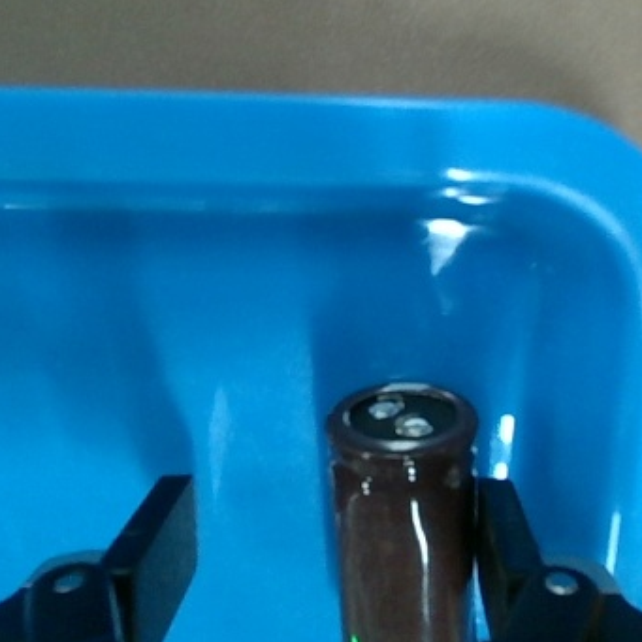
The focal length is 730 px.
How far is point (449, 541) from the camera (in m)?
0.138
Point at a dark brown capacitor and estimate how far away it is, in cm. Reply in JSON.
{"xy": [400, 550], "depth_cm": 13.6}
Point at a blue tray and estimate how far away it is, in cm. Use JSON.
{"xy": [55, 275], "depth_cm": 14.7}
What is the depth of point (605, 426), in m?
0.134
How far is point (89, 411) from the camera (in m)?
0.156
